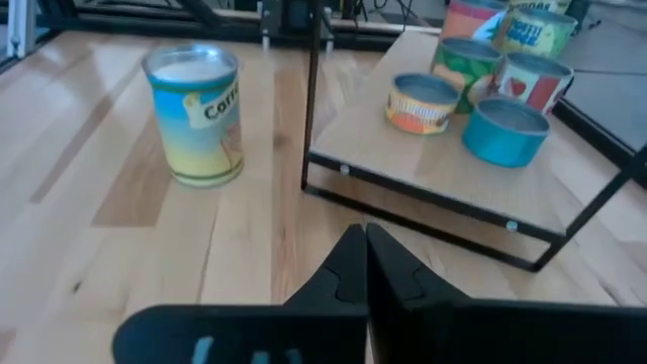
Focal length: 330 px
What is the depth value of the shelf located at <444, 177>? Tell me briefly. Answer: It's 25.6 cm away.
Find how much deeper the spot at pixel <555, 285> is than the spot at pixel <389, 243> in this image. Tell me briefly. Answer: My estimate is 15.5 cm.
what is distance of the spot at pixel <223, 105> to the camera
Tell me briefly. Answer: Close to 25.0 cm.
